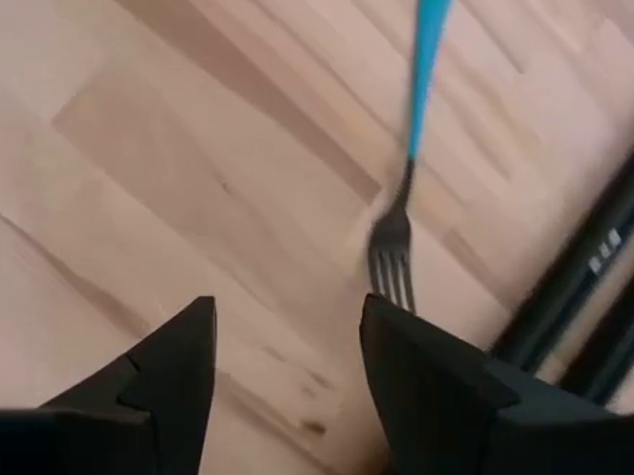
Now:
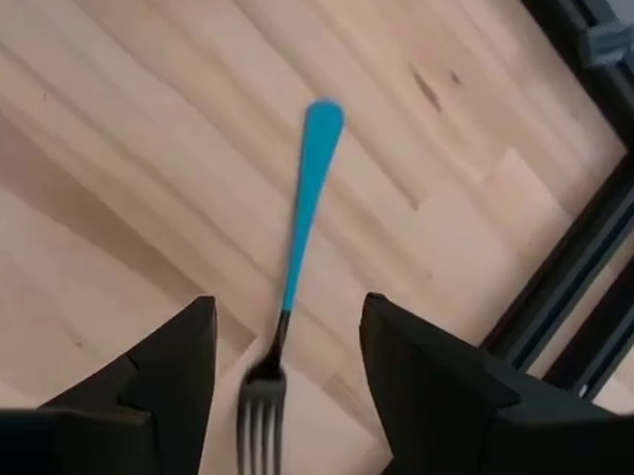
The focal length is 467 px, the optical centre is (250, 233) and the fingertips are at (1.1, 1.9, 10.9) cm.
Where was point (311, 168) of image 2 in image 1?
[427, 29]
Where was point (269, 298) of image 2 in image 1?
[394, 153]
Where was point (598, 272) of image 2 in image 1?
out of view
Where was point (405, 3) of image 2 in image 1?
out of view
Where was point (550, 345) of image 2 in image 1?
out of view
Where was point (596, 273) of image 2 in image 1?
out of view
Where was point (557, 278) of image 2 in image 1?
out of view
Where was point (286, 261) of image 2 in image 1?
[408, 118]
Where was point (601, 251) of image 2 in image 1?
out of view
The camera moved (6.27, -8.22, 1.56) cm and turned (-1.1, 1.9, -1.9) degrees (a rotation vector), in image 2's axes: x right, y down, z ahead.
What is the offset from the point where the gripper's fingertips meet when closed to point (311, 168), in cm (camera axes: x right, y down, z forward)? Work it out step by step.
In image 1: (427, 29)
Lens distortion: small
Corrected for the turn = (427, 29) rotated by (1.1, -1.9, 1.9) degrees = (418, 27)
Parallax in y = 27 - 168 = -141 px
Pixels from centre = 27 - 233 = -206 px
Depth = (focal length * move down - pixels from centre * move ahead) / parallax = (467 * (-8.22) - (-206) * 1.56) / (-141) = (-3838.74 - (-321.36)) / (-141) = -3517.38 / (-141) = 24.9 cm
Right of the camera = (x - centre x) * depth / focal length = (311 - 250) * 24.9 / 467 = 3.3 cm
Down from the camera = (y - centre y) * depth / focal length = (168 - 233) * 24.9 / 467 = -3.5 cm
From the fingertips = (right, down, depth) - fingertips = (3.3, -3.5, 24.9) - (1.1, 1.9, 10.9) = (2.2, -5.4, 14.0) cm
Between the fingers? no
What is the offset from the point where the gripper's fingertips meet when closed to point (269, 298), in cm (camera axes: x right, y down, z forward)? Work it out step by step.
In image 1: (394, 153)
Lens distortion: small
Corrected for the turn = (394, 153) rotated by (1.1, -1.9, 1.9) degrees = (380, 149)
Parallax in y = 149 - 298 = -149 px
Pixels from centre = 149 - 233 = -84 px
Depth = (focal length * move down - pixels from centre * move ahead) / parallax = (467 * (-8.22) - (-84) * 1.56) / (-149) = (-3838.74 - (-131.04)) / (-149) = -3707.7 / (-149) = 24.9 cm
Right of the camera = (x - centre x) * depth / focal length = (269 - 250) * 24.9 / 467 = 1.0 cm
Down from the camera = (y - centre y) * depth / focal length = (298 - 233) * 24.9 / 467 = 3.5 cm
From the fingertips = (right, down, depth) - fingertips = (1.0, 3.5, 24.9) - (1.1, 1.9, 10.9) = (-0.1, 1.6, 14.0) cm
Between the fingers? no
